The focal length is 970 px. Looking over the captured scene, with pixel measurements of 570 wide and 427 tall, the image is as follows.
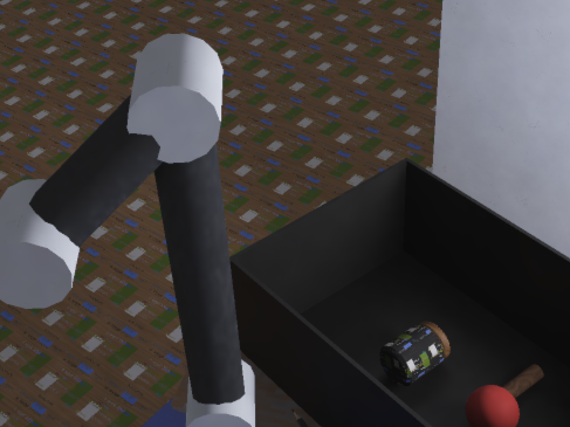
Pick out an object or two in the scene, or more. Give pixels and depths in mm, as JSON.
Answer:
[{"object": "jar", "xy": [414, 353], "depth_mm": 1586}, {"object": "cylinder", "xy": [523, 380], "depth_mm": 1589}]

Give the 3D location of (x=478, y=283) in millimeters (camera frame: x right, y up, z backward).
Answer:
(344, -125, -1737)

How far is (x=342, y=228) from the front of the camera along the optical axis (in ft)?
5.64

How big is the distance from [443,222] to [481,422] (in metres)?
0.39

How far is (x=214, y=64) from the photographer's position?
1.08m

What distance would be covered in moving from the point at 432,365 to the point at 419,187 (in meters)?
0.33

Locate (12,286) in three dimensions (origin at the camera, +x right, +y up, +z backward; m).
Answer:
(-0.298, -0.079, -1.047)

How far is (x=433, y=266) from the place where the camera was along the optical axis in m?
1.82

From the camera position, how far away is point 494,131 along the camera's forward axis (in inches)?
78.03

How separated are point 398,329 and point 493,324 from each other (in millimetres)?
166

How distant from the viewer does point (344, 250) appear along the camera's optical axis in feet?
5.77

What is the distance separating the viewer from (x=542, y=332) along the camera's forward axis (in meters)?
1.65

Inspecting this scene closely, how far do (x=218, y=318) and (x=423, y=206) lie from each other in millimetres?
632

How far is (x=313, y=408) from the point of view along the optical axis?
1.56 metres

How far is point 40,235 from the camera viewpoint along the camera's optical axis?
1022 millimetres
